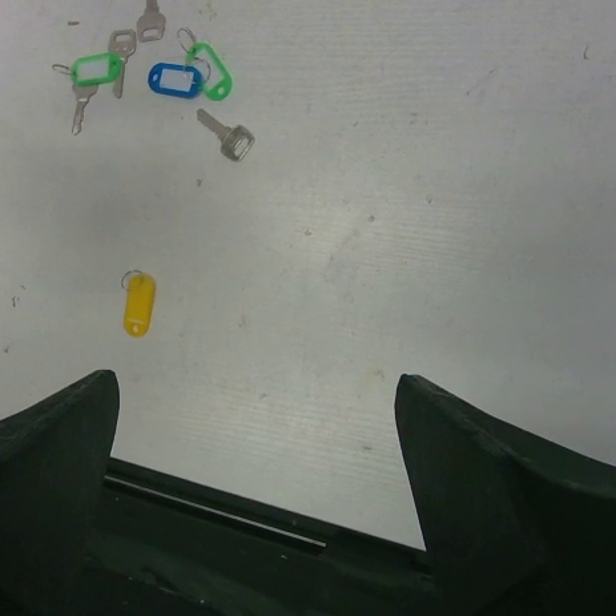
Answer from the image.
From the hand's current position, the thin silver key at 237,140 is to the left.
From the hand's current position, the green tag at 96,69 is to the left.
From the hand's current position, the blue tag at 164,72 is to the left.
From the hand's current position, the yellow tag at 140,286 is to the left.
